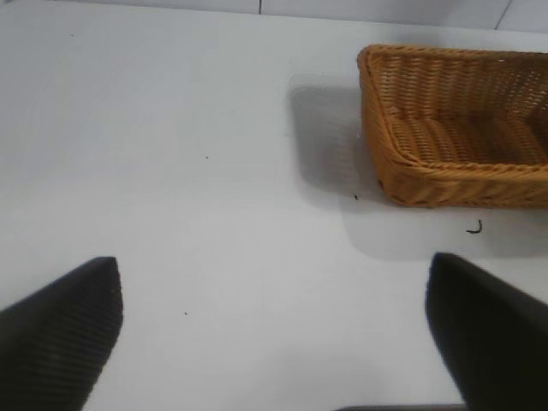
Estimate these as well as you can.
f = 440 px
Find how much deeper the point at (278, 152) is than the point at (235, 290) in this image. 0.109 m
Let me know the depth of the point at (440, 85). 0.538 m
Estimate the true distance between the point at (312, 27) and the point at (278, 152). 0.272 m
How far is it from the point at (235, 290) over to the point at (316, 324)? 0.079 m
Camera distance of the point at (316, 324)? 0.390 m
